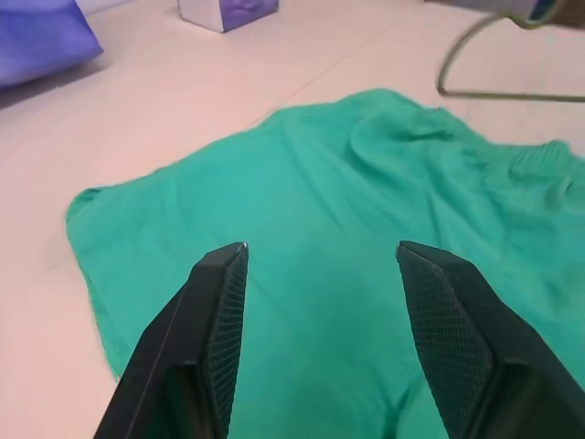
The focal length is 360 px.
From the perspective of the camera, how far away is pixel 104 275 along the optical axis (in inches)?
8.63

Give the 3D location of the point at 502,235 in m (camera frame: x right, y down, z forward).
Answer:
(0.132, 0.009, 0.225)

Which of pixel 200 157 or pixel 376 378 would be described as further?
pixel 200 157

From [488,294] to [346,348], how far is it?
4.92 inches

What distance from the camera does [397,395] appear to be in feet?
0.554

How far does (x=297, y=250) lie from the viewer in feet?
0.741

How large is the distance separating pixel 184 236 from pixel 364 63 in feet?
1.033

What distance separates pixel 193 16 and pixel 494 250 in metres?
0.504

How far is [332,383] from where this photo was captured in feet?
0.567

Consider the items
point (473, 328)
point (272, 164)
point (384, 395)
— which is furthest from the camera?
point (272, 164)

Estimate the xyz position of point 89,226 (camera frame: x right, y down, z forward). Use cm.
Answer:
(-13.7, 0.4, 24.1)

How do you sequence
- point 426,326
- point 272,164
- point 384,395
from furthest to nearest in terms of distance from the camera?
1. point 272,164
2. point 384,395
3. point 426,326

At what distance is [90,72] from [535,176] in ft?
1.530

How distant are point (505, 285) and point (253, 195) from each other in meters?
0.167

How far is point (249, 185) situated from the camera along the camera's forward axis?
26.4 cm

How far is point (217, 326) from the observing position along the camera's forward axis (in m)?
0.068

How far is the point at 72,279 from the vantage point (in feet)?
0.748

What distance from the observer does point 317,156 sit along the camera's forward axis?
0.280 metres

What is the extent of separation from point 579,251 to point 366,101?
0.598 feet

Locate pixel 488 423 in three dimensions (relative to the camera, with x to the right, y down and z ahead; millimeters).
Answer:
(35, 36, 63)

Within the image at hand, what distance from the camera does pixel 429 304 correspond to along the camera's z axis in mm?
81

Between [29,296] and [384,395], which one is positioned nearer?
[384,395]

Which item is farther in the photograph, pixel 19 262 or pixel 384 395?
pixel 19 262
